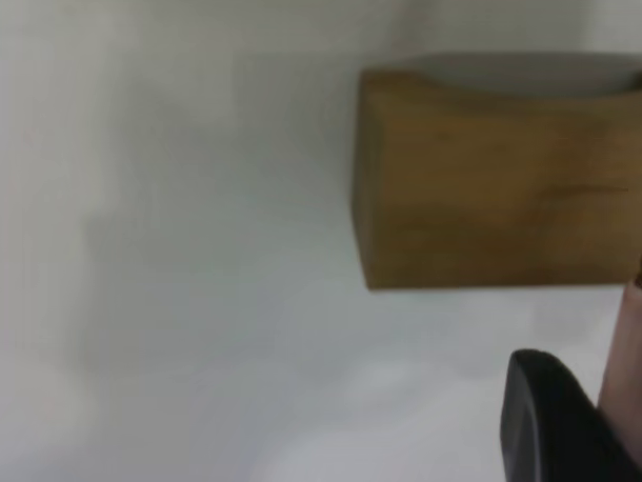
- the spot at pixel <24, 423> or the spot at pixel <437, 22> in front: The spot at pixel <437, 22>
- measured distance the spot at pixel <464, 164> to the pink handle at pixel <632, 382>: 5.0 centimetres
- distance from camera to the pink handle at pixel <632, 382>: 11.4 centimetres
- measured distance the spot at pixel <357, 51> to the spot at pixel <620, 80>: 5.3 centimetres
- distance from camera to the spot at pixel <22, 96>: 12.1 centimetres
